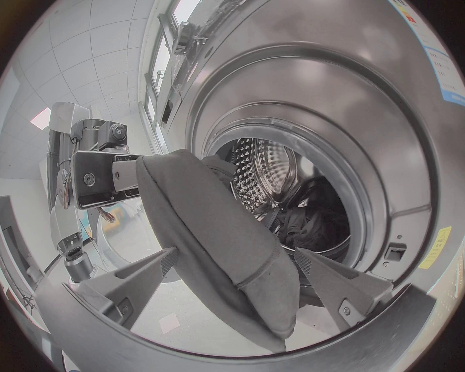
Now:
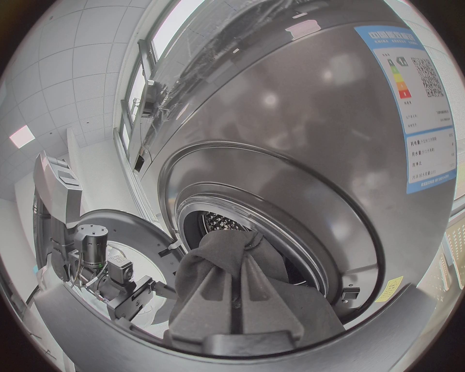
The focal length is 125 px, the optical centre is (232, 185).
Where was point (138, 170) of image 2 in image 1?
[165, 121]
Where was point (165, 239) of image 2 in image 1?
hidden
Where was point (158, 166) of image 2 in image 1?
[188, 104]
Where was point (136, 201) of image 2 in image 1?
hidden
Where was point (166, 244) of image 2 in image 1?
hidden
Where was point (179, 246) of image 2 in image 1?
hidden
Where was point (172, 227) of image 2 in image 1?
hidden
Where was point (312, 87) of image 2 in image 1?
out of view
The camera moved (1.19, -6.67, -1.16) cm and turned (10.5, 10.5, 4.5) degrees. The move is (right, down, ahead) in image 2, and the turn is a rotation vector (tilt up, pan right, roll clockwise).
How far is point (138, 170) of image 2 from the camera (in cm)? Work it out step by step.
Same point in image 1: (165, 121)
Lens distortion: too large to triangulate
Depth by eye ≈ 30.9 cm
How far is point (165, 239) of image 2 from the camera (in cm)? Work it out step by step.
Same point in image 1: hidden, so can't triangulate
Depth by eye ≈ 30.9 cm
